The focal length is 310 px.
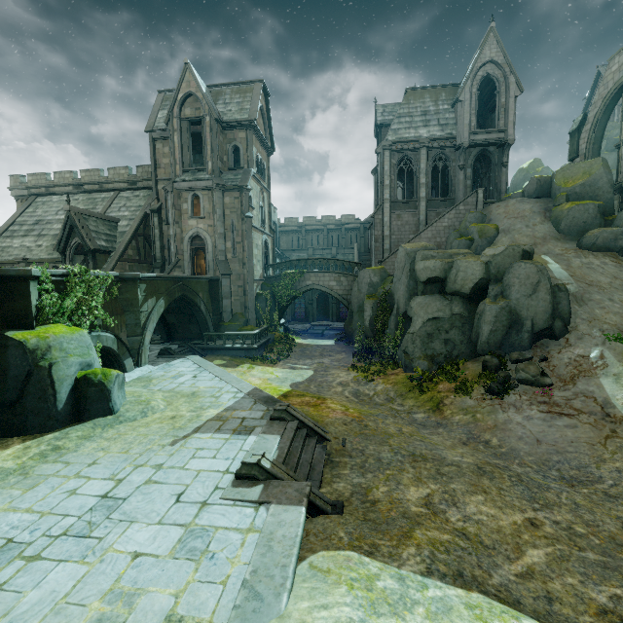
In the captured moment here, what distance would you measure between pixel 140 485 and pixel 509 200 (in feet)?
99.6

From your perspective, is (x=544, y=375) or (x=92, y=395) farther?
(x=544, y=375)

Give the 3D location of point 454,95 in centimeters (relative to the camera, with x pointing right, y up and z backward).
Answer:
(1391, 2104, -3039)

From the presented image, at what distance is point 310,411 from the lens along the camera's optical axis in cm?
1273

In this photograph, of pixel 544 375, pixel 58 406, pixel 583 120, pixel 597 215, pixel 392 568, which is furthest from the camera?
pixel 583 120

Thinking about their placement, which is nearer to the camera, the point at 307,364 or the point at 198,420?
the point at 198,420

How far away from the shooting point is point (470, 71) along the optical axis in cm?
2716

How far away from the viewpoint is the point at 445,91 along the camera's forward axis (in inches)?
1210

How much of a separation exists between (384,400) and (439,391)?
8.71 feet

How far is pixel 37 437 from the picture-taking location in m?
8.91

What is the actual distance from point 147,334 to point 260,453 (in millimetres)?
11803

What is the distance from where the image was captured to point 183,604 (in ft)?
14.1

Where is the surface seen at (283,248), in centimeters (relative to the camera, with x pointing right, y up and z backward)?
(-452, 1023, -5075)

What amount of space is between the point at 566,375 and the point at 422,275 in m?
8.76

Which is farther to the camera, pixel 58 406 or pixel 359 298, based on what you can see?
pixel 359 298

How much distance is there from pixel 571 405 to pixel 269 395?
1130 centimetres

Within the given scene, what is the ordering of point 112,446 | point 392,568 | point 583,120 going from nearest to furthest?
point 392,568 < point 112,446 < point 583,120

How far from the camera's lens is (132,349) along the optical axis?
1532cm

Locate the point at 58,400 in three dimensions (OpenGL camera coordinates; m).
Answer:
(-7.66, -2.70, -9.45)

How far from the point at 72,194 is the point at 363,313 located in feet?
102

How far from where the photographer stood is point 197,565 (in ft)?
16.1

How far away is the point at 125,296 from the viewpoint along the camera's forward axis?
14.7 m

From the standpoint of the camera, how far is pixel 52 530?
5.66 metres
